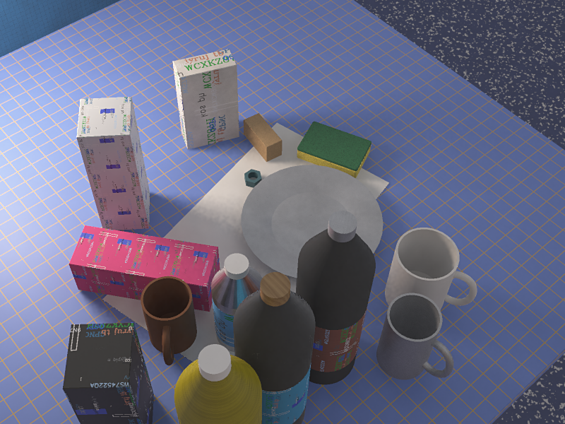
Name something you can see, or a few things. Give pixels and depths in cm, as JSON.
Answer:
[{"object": "mug", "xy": [412, 324], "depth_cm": 103.2}, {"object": "box", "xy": [114, 162], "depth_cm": 103.3}]

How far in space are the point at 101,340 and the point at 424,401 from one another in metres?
0.439

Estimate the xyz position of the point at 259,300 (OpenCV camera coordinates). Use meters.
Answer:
(-0.023, 0.089, 0.764)

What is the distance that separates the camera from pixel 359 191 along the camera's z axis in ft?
3.921

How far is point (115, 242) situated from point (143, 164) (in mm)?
135

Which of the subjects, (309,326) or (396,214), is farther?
(396,214)

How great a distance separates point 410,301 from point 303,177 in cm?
31.4

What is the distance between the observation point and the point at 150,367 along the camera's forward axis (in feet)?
3.363

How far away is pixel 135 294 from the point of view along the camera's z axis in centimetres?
107.3

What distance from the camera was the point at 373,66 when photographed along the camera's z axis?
1391mm

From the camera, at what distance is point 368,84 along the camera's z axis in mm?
1363

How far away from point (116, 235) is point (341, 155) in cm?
38.4

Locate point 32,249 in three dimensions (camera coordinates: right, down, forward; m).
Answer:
(-0.374, 0.057, 1.134)

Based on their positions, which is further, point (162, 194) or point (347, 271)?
point (162, 194)

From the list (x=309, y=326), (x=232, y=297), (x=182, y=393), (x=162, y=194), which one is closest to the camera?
(x=182, y=393)

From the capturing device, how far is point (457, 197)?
1213mm

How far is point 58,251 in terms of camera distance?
113.3cm

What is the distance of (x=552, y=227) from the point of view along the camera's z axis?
3.877 feet
